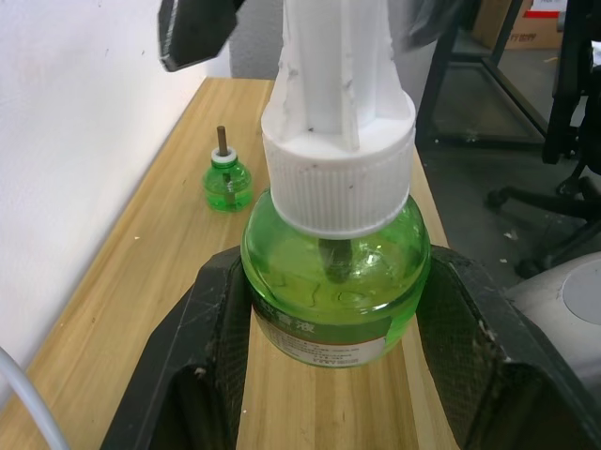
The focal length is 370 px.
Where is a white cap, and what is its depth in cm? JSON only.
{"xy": [339, 122], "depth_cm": 5.7}
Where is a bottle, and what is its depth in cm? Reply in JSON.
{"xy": [334, 250], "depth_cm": 6.7}
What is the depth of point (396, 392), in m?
0.225
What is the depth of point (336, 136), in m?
0.058
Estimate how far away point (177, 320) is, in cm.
6.4
